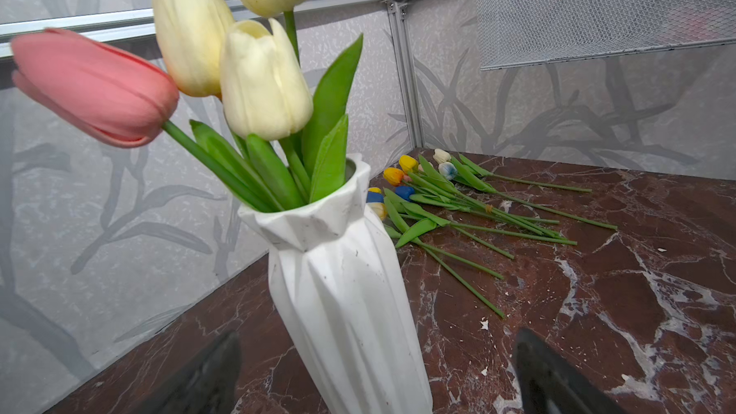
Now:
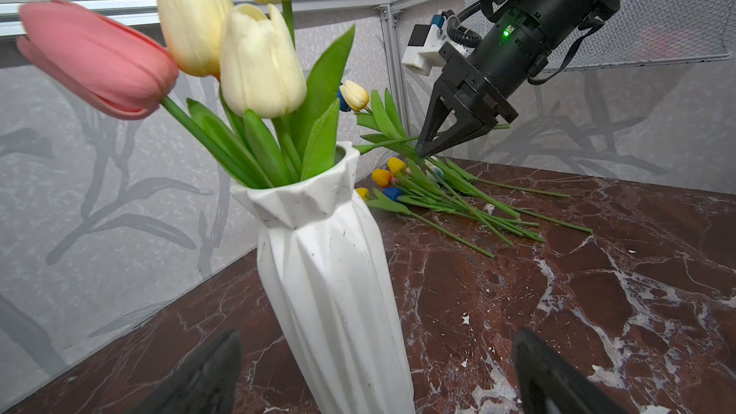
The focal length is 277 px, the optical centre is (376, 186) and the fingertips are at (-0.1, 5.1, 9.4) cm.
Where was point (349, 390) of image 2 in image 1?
[367, 409]
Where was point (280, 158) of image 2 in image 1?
[288, 178]
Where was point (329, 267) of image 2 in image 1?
[342, 289]
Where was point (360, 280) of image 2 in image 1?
[375, 300]
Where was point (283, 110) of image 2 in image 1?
[288, 131]
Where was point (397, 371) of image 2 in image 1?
[416, 388]
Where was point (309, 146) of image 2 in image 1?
[318, 165]
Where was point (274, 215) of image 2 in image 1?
[283, 238]
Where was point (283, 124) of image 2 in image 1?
[290, 142]
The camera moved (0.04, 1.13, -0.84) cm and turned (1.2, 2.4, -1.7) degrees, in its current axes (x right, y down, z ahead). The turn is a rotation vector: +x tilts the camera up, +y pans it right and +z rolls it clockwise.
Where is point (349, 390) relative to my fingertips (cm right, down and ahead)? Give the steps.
Match in image 1: (367, 409)
Lens distortion: small
Corrected for the turn = (367, 409) rotated by (-1.2, -2.4, 1.7) degrees = (348, 419)
Disparity in y = 419 − 390 = 29 px
Pixels from centre = 419 − 186 = 233 px
Depth = (focal length × move down − pixels from centre × move ahead) ÷ disparity = (277 × 1.13 − 233 × (-0.84)) ÷ 29 = (313.01 − (-195.72)) ÷ 29 = 508.73 ÷ 29 = 17.5 cm
Right of the camera ≈ -1.7 cm
Down from the camera ≈ 12.1 cm
From the fingertips = (right, down, depth) − fingertips = (-1.7, 12.1, 17.5) − (-0.1, 5.1, 9.4) = (-1.6, 7.0, 8.1) cm
Would closing now pinch that exact spot? no
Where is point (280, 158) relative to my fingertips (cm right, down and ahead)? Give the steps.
Match in image 1: (288, 178)
Lens distortion: small
Corrected for the turn = (288, 178) rotated by (-1.2, -2.4, 1.7) degrees = (275, 181)
Disparity in y = 181 − 158 = 23 px
Pixels from centre = 181 − 186 = -5 px
Depth = (focal length × move down − pixels from centre × move ahead) ÷ disparity = (277 × 1.13 − (-5) × (-0.84)) ÷ 23 = (313.01 − 4.2) ÷ 23 = 308.81 ÷ 23 = 13.4 cm
Right of the camera = (x − centre x) × depth ÷ focal length = (280 − 376) × 13.4 ÷ 277 = -4.6 cm
Down from the camera = (y − centre y) × depth ÷ focal length = (158 − 186) × 13.4 ÷ 277 = -1.4 cm
From the fingertips = (right, down, depth) − fingertips = (-4.6, -1.4, 13.4) − (-0.1, 5.1, 9.4) = (-4.5, -6.5, 4.0) cm
Would closing now pinch that exact spot? no
